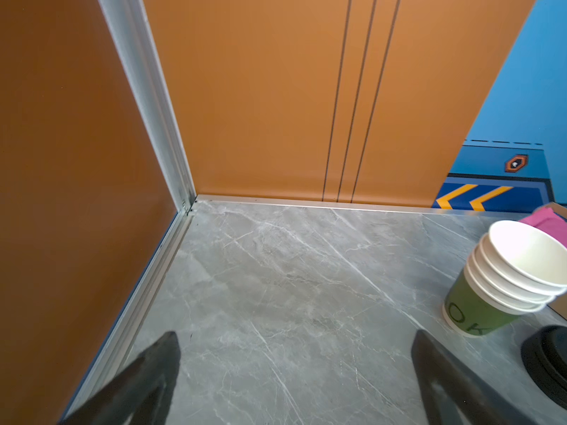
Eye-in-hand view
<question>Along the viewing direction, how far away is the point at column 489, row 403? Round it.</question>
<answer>Roughly 6 cm.</answer>
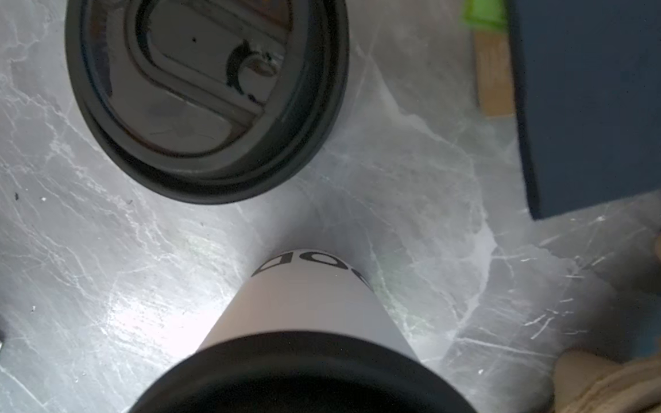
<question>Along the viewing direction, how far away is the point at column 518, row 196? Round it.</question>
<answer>Roughly 18 cm.</answer>
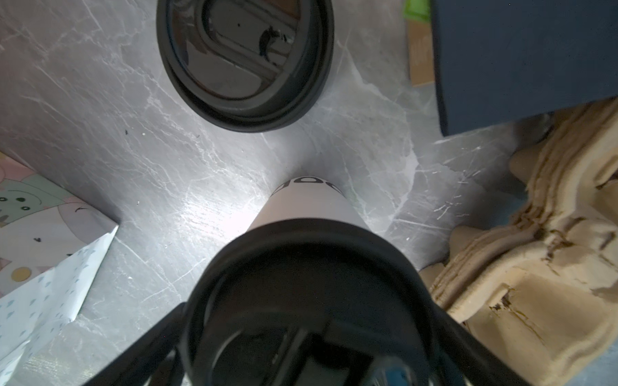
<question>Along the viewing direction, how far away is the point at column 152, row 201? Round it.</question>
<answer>Roughly 18 cm.</answer>
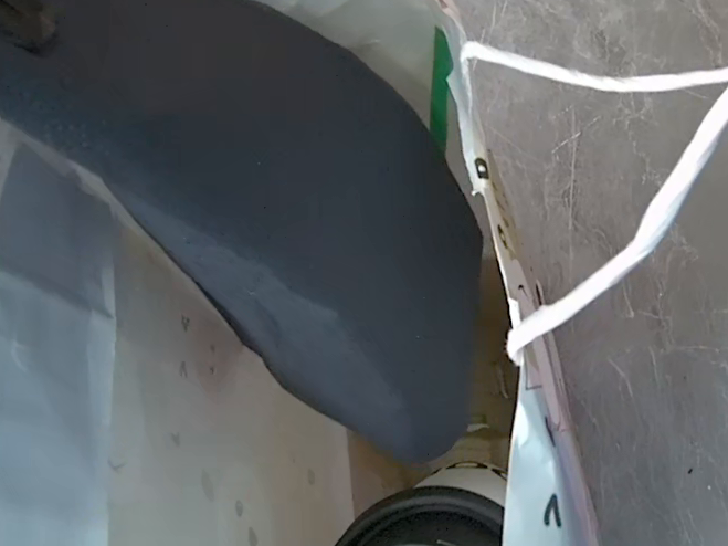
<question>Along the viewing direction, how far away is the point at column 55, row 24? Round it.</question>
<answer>Roughly 16 cm.</answer>
